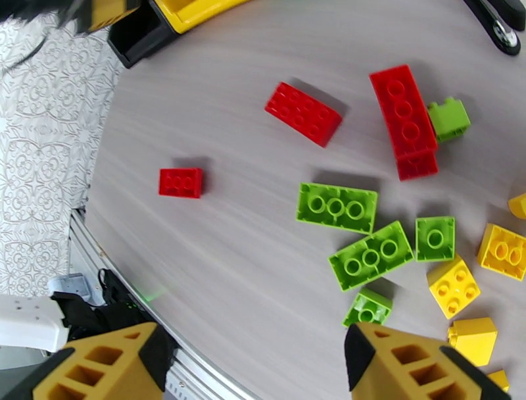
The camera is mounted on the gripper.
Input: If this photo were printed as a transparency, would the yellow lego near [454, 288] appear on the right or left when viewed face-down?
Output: left
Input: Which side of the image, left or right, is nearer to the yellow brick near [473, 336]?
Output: right
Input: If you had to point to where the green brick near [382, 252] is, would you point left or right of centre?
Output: right
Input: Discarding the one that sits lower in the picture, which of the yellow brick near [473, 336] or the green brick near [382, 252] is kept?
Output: the green brick
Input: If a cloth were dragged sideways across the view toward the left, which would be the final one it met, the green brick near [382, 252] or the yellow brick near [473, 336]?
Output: the green brick
